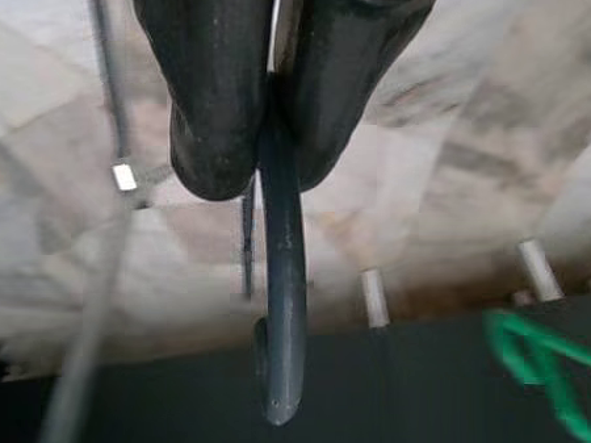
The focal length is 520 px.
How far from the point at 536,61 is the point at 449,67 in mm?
147

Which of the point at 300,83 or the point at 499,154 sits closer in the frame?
the point at 300,83

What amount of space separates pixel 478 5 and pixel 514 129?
0.287 m

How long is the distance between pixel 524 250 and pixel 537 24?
575mm

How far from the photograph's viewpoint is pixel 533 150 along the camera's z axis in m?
1.092

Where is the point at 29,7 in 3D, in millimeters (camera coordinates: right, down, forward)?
(-411, -331, 766)

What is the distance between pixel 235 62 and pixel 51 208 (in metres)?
1.157

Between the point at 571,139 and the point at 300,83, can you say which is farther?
the point at 571,139

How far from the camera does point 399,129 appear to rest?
3.328 feet

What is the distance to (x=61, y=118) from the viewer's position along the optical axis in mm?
918

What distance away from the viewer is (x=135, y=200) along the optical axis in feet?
2.036

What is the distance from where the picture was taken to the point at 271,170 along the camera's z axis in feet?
0.247

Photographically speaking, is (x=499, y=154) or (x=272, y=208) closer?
(x=272, y=208)

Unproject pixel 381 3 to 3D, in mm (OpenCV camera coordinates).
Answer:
(9, -24, 58)

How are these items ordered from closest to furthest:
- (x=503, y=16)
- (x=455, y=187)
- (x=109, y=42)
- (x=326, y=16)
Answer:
(x=326, y=16) < (x=109, y=42) < (x=503, y=16) < (x=455, y=187)

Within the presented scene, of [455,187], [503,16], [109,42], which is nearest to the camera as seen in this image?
[109,42]

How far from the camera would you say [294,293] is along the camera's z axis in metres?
0.074

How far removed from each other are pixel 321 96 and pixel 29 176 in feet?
3.591

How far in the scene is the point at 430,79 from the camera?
36.76 inches

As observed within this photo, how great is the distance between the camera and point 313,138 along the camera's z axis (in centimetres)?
7.8

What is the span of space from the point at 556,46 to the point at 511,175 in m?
0.307

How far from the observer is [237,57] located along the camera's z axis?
60 millimetres

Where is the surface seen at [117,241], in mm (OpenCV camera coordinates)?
(-196, 22, 567)
